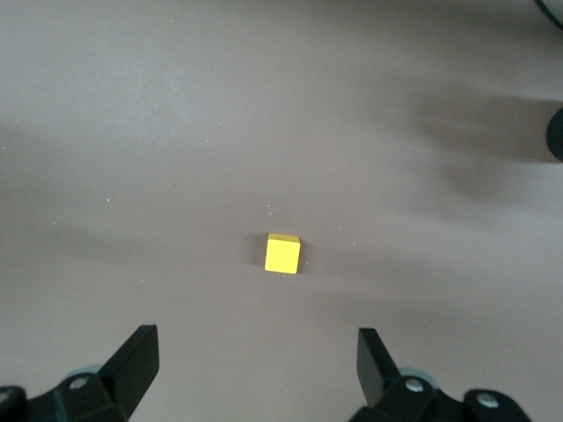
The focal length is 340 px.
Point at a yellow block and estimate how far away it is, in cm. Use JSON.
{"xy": [282, 251], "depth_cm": 52.5}
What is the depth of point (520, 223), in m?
0.561
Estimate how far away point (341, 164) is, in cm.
55.2
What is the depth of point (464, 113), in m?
0.538
